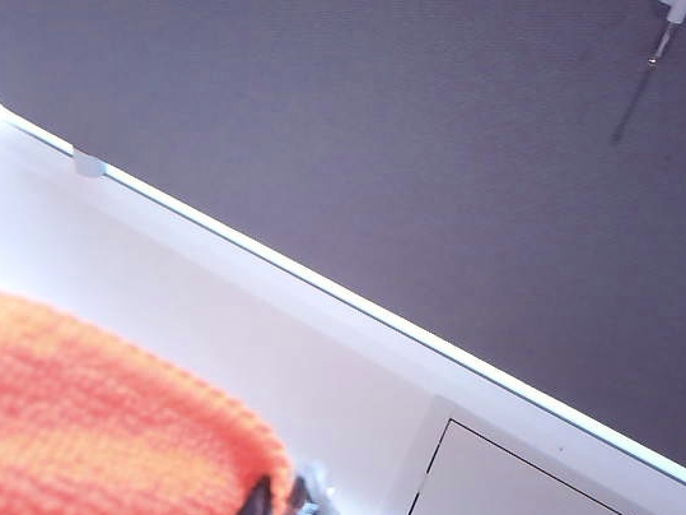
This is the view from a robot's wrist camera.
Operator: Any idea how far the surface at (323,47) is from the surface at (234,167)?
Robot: approx. 10 centimetres
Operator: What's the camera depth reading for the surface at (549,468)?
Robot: approx. 34 centimetres
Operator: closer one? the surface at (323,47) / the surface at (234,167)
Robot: the surface at (323,47)
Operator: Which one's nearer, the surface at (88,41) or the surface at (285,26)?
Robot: the surface at (285,26)
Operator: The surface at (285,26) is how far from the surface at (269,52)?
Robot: approx. 2 centimetres
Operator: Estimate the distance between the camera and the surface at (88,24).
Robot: approx. 35 centimetres
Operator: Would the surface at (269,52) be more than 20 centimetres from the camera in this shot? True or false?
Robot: true
